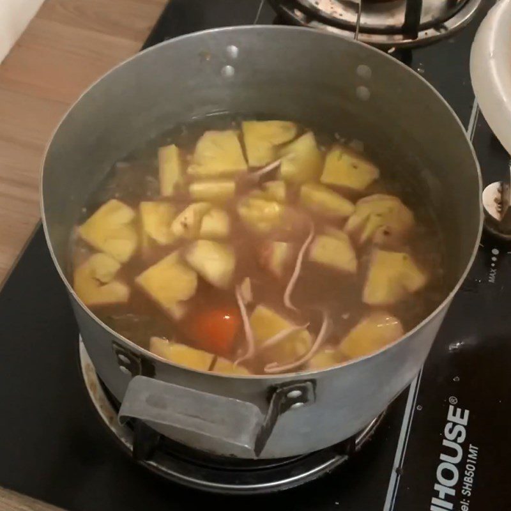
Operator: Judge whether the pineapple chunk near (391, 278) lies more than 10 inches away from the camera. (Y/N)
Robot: Y
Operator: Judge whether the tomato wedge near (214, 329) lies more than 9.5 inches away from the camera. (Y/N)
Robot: Y
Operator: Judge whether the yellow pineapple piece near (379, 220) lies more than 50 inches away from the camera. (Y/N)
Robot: N
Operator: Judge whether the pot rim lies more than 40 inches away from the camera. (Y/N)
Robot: N
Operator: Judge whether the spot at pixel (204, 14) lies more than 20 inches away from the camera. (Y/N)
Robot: Y
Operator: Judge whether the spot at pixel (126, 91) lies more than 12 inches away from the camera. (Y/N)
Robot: Y
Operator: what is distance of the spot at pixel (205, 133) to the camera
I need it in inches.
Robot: 25.0 inches
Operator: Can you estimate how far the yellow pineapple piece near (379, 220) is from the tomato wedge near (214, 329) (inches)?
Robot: 5.0 inches
